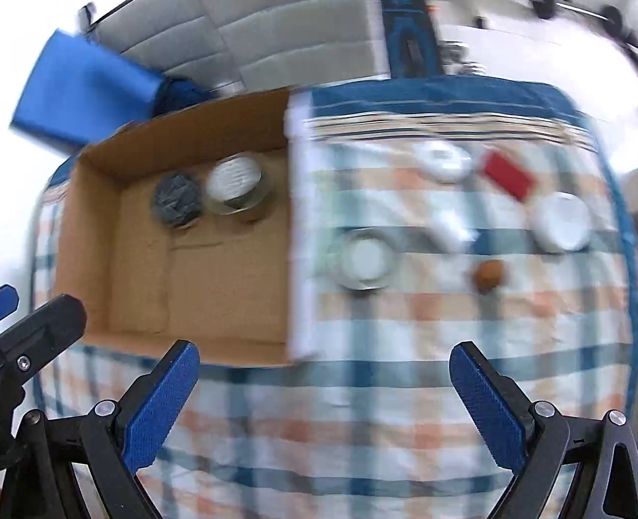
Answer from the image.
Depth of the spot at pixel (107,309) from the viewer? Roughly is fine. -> It's roughly 15 inches from the lens.
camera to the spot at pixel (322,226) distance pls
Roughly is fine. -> Approximately 13 inches.
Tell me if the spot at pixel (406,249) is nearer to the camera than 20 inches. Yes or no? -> Yes
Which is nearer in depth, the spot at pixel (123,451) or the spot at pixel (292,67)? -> The spot at pixel (123,451) is nearer the lens.
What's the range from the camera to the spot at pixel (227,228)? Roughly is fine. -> Its depth is about 14 inches.
